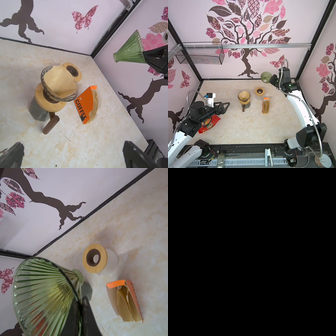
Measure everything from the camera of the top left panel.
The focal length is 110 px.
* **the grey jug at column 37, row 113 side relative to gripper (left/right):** left
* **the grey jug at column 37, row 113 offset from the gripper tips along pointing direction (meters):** 0.24
